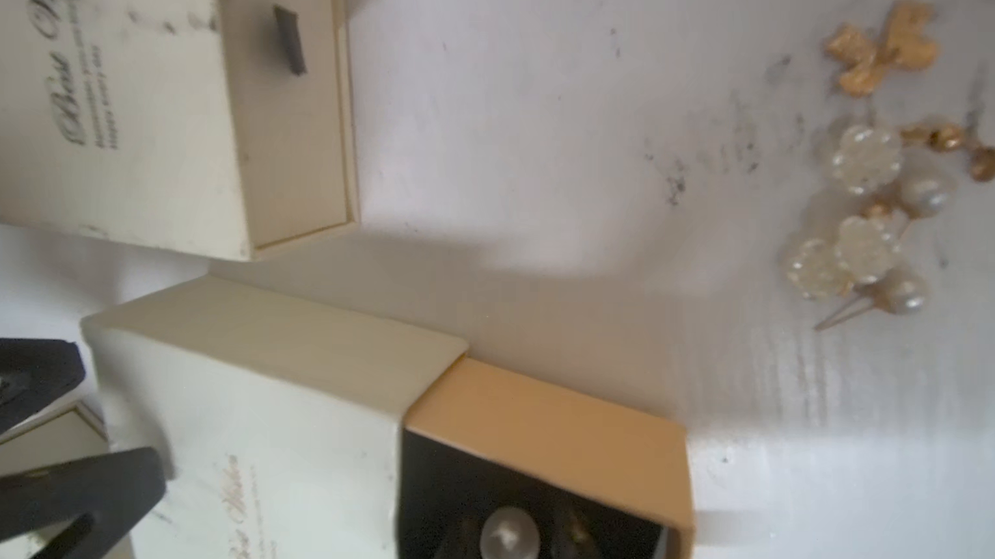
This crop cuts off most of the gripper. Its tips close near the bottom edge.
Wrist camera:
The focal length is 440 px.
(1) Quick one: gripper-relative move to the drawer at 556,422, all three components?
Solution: Right: 1.2 cm; up: 1.9 cm; forward: 1.4 cm.
